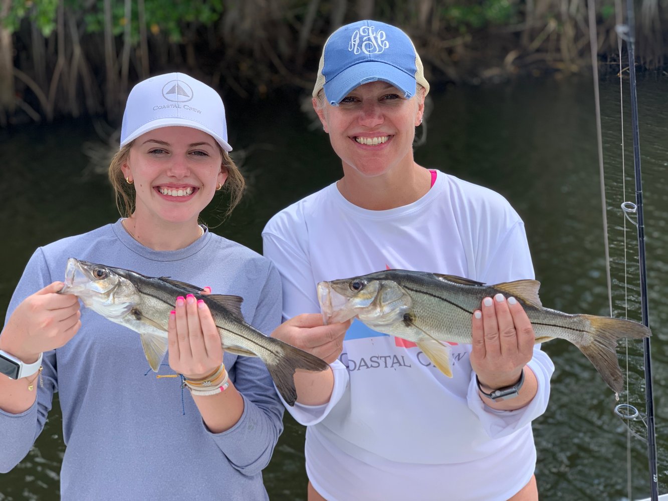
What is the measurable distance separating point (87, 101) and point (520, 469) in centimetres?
1845

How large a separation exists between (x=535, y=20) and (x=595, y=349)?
2356 cm

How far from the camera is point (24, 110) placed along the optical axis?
1911 centimetres

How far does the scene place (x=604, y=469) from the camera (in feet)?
21.9

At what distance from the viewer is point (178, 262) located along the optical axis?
2.58 meters

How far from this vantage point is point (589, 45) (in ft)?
78.0

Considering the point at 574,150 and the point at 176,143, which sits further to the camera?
the point at 574,150

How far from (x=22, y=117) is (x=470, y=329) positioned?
744 inches

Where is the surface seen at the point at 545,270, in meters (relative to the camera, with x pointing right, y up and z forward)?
(2.82, -0.26, 10.10)

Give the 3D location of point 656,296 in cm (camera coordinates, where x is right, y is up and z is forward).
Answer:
(372, -53, 873)

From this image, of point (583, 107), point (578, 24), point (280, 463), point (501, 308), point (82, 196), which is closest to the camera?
point (501, 308)

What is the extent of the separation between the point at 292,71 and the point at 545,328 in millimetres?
22017

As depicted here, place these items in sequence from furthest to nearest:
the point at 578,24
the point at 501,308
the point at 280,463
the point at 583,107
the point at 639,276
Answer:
1. the point at 578,24
2. the point at 583,107
3. the point at 280,463
4. the point at 639,276
5. the point at 501,308

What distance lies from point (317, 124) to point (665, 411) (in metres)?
12.3

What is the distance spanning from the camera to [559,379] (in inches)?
310

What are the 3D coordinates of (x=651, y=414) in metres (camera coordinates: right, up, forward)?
(1.16, -0.60, 2.77)

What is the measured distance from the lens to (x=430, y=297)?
2.37m

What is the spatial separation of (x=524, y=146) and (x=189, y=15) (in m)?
9.33

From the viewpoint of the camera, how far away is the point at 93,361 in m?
2.43

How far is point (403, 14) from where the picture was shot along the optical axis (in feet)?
75.7

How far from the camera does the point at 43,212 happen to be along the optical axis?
12508 millimetres

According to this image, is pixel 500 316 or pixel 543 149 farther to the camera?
pixel 543 149

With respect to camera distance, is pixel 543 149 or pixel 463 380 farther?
pixel 543 149
